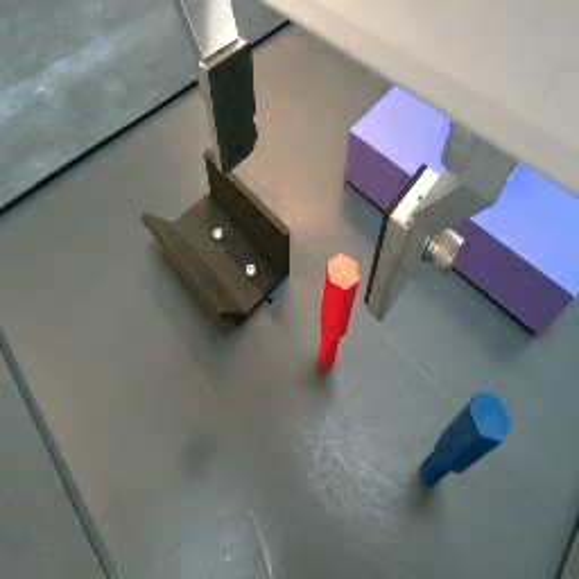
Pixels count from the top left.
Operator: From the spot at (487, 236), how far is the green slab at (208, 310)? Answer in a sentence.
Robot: The camera can't see the green slab from here.
Operator: what is distance of the spot at (157, 111) to the camera
Tell me briefly.
Robot: Close to 47 centimetres.
Operator: What is the depth value of the purple slab at (396, 148)? Tell me briefly.
Robot: Around 36 centimetres.
Operator: Kindly provide the distance between the spot at (467, 229) and the spot at (71, 496). Tell me briefly.
Robot: Roughly 38 centimetres.
